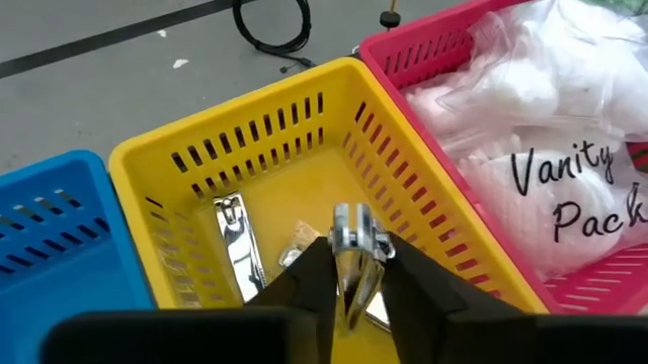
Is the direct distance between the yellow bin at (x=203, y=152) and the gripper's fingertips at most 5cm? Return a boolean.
False

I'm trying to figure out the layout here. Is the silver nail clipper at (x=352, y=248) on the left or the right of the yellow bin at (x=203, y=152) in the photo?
Right

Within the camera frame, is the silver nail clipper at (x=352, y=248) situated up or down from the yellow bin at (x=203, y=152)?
Down

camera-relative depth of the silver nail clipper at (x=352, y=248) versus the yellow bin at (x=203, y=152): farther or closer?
Closer

